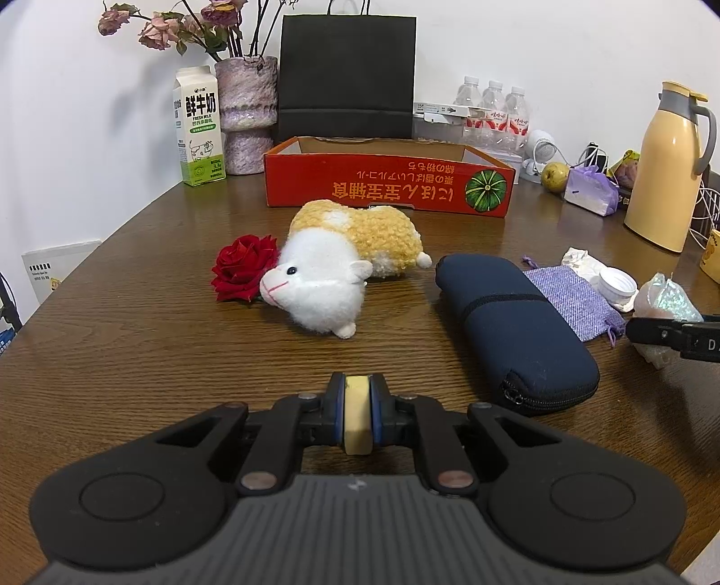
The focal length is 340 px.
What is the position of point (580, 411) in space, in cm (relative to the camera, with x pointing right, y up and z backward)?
(12.8, -6.5, -15.4)

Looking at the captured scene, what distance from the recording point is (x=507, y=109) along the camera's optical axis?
638mm

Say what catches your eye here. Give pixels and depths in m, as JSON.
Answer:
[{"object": "wooden table", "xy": [135, 342], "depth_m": 0.194}, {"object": "plush hamster", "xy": [342, 266], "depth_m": 0.195}, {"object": "open red cardboard box", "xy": [387, 187], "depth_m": 0.402}]

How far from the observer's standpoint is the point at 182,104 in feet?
1.501

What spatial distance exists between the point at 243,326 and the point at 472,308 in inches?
5.75

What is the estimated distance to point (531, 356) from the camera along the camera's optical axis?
0.494 ft

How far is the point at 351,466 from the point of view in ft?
0.440

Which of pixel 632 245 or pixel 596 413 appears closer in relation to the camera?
pixel 596 413

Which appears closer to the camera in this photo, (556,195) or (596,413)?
(596,413)

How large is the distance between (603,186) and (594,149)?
33.2 centimetres

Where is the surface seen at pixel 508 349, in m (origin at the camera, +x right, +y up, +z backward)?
(0.076, -0.026, -0.157)

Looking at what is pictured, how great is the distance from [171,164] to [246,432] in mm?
799

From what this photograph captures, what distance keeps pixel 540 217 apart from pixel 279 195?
0.383 metres

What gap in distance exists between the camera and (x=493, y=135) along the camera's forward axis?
0.650 metres

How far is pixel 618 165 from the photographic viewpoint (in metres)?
0.666

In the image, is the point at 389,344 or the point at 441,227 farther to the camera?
the point at 441,227

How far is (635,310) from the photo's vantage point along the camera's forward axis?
18.3 cm

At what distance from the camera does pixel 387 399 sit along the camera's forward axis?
0.107 meters
